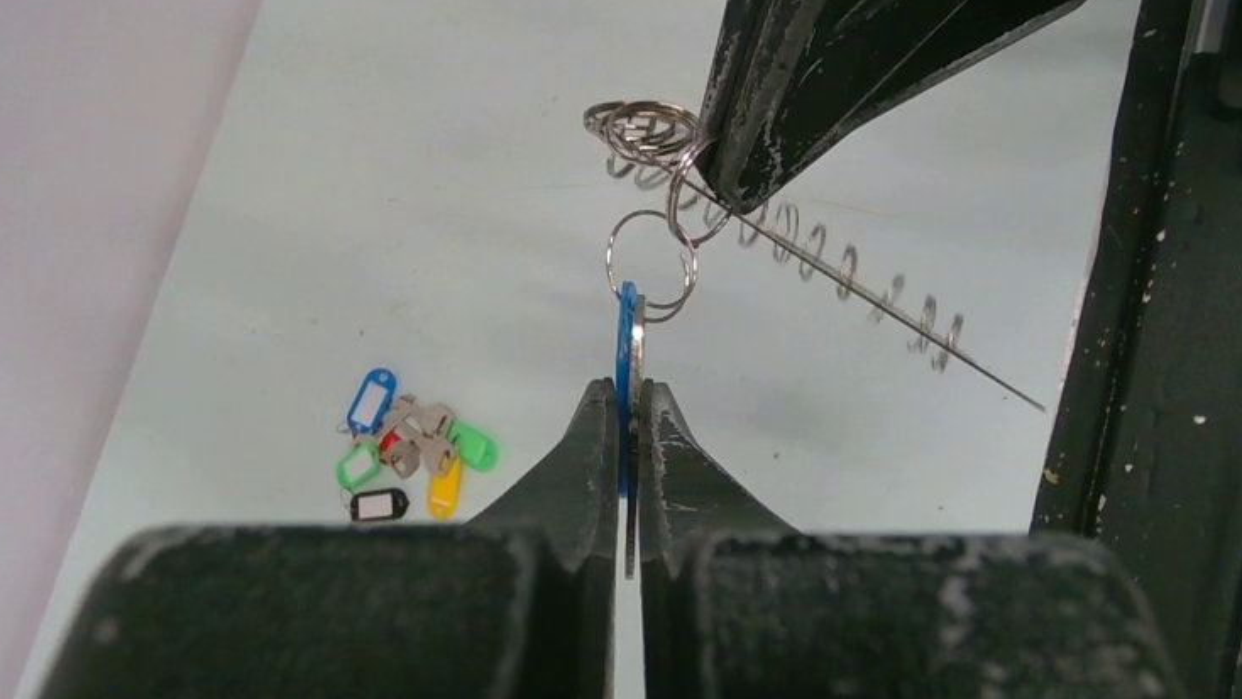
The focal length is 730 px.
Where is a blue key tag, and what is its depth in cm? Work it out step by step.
Position in the image: (379, 383)
Opposite edges: (355, 434), (388, 369)
Apparent span = √((388 − 355)² + (434 − 369)²) = 73 px
True span ≈ 5.0 cm
Depth = focal length × true span ÷ apparent span = 730 × 5.0 ÷ 73 = 50.0 cm
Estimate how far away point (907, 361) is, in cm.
39.5
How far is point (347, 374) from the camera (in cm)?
54.3
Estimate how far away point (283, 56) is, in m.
0.65
